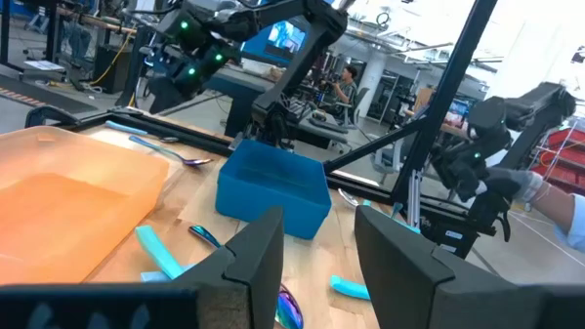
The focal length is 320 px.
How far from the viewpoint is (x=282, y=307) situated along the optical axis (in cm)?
33.8

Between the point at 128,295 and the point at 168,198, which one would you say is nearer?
the point at 128,295

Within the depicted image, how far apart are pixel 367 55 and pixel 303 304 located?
4872mm

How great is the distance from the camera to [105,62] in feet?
12.18

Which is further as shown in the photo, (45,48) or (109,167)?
(45,48)

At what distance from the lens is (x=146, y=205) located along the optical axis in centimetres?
42.3

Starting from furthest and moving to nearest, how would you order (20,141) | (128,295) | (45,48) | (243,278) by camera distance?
(45,48), (20,141), (243,278), (128,295)

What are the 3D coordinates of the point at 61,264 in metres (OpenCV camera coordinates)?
(-0.188, 0.081, 0.254)

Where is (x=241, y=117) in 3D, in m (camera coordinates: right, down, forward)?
(-0.179, -0.165, 1.116)

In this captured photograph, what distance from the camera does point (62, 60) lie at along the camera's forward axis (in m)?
3.78

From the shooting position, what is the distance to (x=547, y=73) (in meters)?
3.45

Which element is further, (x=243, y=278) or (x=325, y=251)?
(x=325, y=251)

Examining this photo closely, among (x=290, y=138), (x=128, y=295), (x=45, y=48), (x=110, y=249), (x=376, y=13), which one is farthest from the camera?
(x=376, y=13)

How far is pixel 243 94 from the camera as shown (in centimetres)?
109.3

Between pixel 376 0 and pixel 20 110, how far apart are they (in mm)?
4508

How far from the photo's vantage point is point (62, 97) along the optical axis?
3.32 metres

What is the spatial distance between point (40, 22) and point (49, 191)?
498.0cm

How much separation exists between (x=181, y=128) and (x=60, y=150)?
14.54 inches

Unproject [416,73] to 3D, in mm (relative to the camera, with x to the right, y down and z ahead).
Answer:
(1841, -1348, 4672)

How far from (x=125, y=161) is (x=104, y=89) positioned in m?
3.98

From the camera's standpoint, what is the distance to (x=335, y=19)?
2.249 ft

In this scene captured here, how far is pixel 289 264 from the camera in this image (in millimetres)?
437

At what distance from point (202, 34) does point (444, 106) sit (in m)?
0.55
